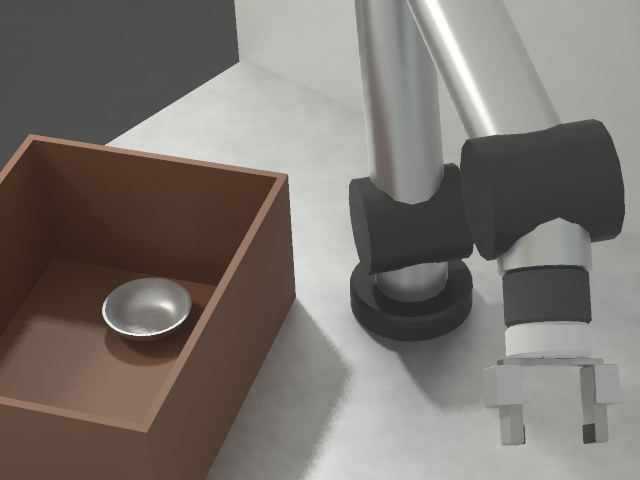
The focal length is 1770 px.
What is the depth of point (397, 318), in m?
1.888
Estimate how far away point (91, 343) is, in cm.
192.2
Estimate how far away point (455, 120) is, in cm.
214.1
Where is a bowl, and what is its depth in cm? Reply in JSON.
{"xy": [147, 308], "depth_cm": 195.8}
